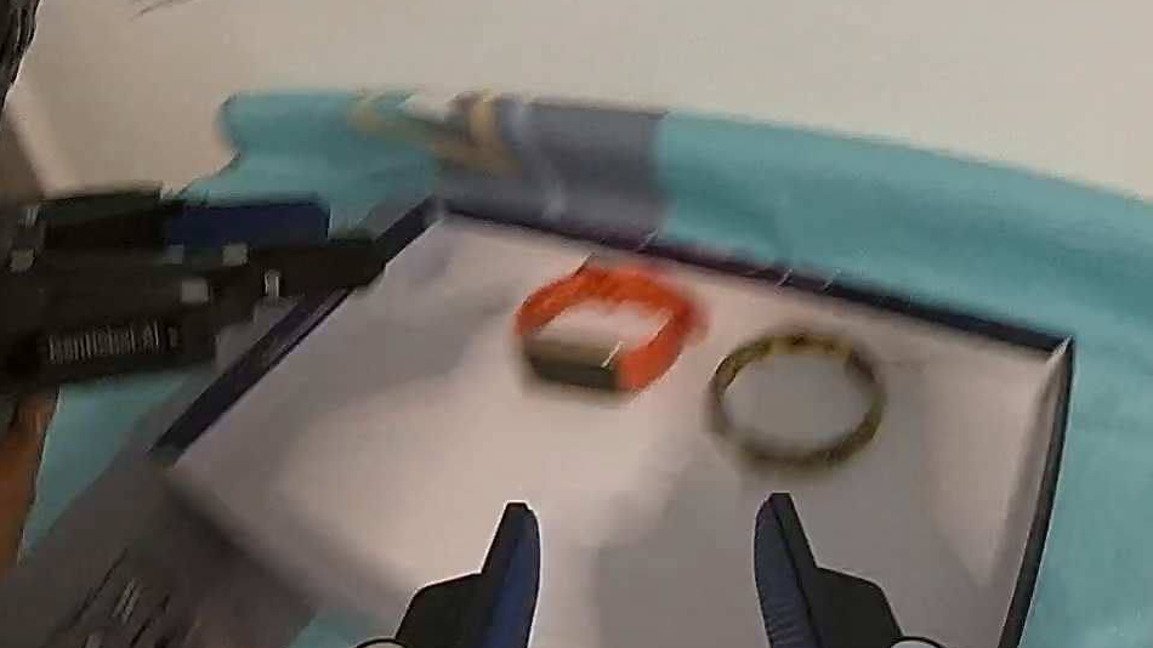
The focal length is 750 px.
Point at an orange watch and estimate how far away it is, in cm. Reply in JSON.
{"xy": [608, 368], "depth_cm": 26.5}
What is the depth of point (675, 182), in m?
0.361
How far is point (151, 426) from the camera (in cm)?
30.8
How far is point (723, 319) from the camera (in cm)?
29.0
